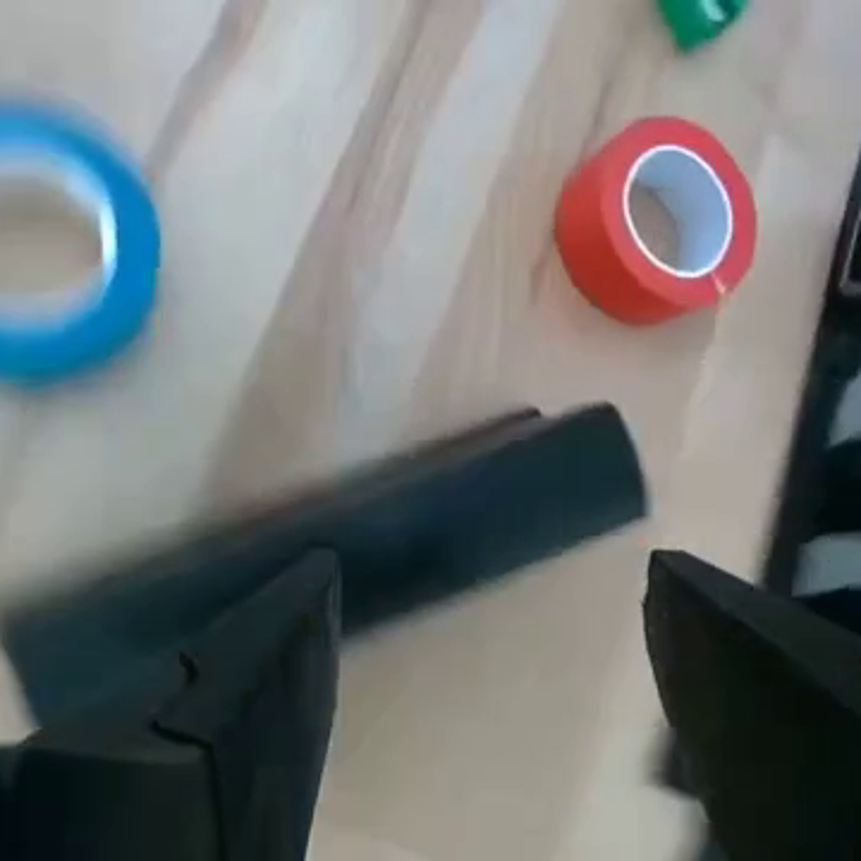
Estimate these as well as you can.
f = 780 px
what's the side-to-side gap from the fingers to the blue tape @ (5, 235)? Approximately 112 millimeters to the left.
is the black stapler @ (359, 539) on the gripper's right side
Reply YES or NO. NO
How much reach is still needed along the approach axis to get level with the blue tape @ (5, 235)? 100 millimeters in the pointing direction.
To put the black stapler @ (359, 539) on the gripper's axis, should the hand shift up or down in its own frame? Go down.
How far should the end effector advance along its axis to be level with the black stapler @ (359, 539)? Estimated 57 millimeters.
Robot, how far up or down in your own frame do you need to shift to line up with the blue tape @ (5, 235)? Roughly 38 millimeters up.
